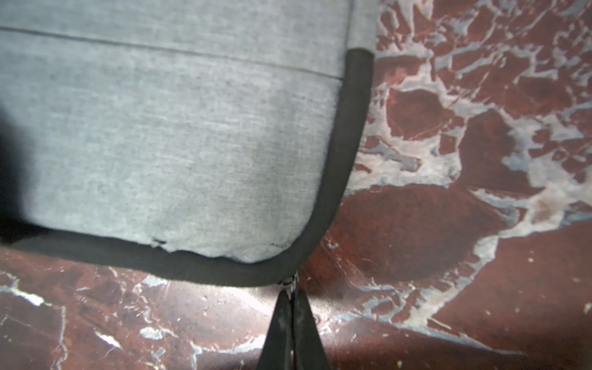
[request] The spot at pixel (x=185, y=168) — depth?
[reply] Approx. 77mm
[request] what is distance of the spot at pixel (x=224, y=230) to the camera
[reply] Approx. 86mm
[request] what is distance of the spot at pixel (x=225, y=58) to the camera
[reply] Approx. 71mm
[request] Give me the range from the camera to the spot at pixel (x=262, y=233).
[reply] Approx. 90mm
[request] Tell me the distance between the camera and the spot at pixel (x=503, y=188).
[reply] Approx. 91mm
[request] From this vantage point, how far off is the spot at pixel (x=209, y=80)?
[reply] Approx. 72mm
[request] Work out how far the spot at pixel (x=444, y=89) is from the camera's viewpoint.
[reply] Approx. 88mm
